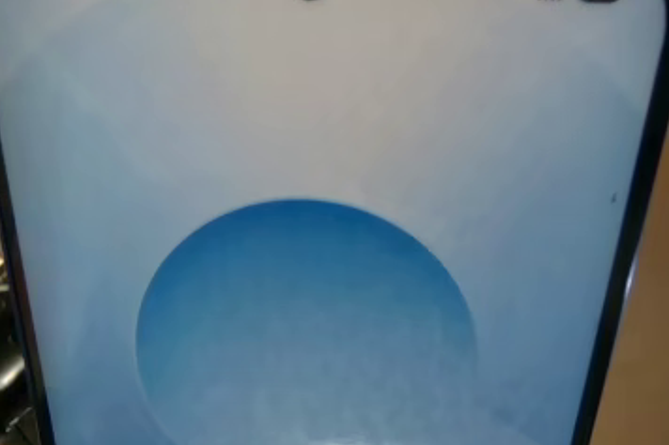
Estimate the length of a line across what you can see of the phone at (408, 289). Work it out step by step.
Actual size ≈ 7.4 cm
Endpoints: (15, 289), (624, 289)
Size in the image = 624 - 15 = 609 px
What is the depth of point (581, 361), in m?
0.076
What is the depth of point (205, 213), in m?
0.070
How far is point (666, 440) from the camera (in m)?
0.874
